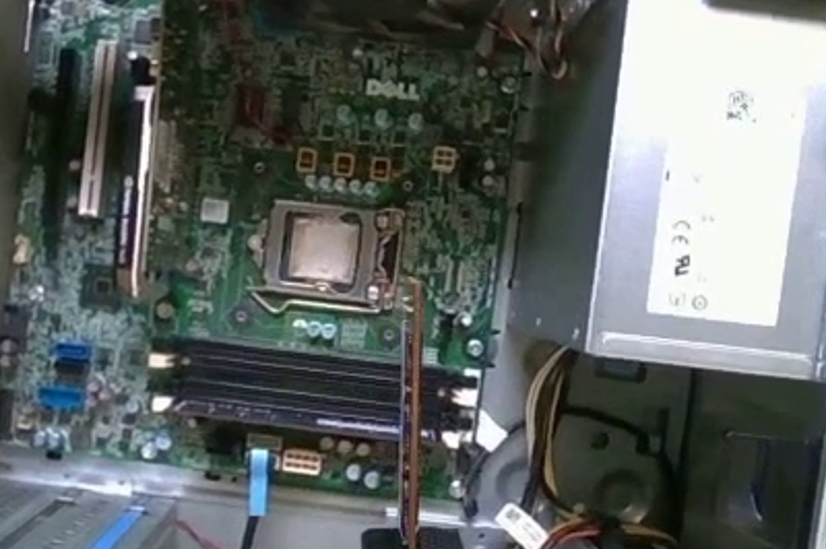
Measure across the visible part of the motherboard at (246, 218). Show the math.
Real size ≈ 24.3 cm
Edge pixels: (21, 192), (500, 249)
Size in pixels = √((500 − 21)² + (249 − 192)²) = 482 px
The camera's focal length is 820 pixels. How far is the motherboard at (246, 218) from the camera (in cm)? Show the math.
Depth = focal length × real size ÷ size in pixels = 820 × 24.3 ÷ 482 = 41.3 cm
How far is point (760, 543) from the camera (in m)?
0.299
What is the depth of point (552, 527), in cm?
41.0
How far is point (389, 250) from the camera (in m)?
0.404
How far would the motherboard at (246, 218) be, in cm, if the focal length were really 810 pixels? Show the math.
Depth = focal length × real size ÷ size in pixels = 810 × 24.3 ÷ 482 = 40.8 cm
